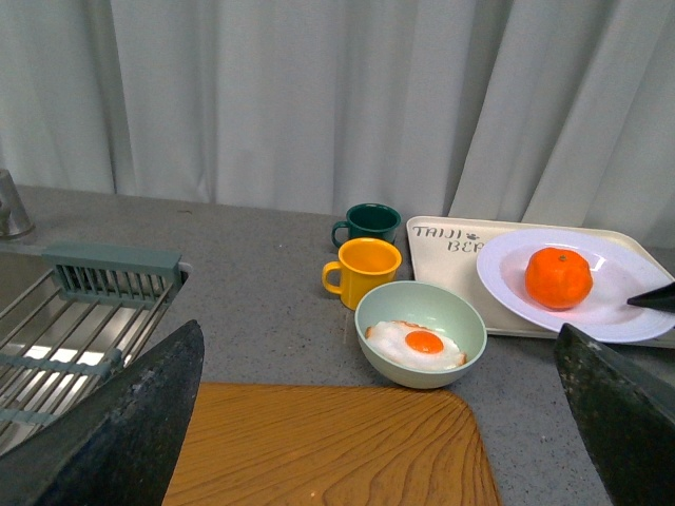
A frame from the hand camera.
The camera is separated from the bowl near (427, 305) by 48 cm.
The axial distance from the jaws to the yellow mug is 38 cm.
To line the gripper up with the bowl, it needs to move 9 cm to the right.
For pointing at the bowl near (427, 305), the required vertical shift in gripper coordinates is down.
